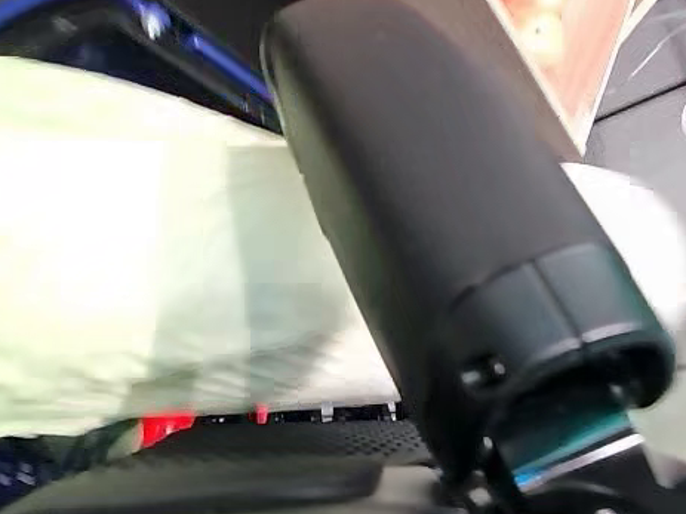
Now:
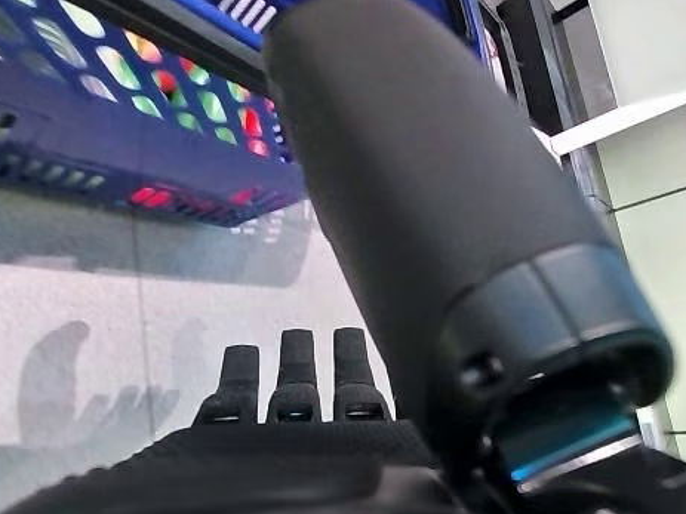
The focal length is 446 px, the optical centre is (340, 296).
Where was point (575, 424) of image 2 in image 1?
on the gripper
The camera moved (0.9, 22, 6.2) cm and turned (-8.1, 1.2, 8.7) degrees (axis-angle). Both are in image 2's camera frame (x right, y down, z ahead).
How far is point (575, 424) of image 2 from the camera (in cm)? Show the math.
In image 1: it moves with the camera, so can't triangulate
Depth by eye ≈ 5.2 cm
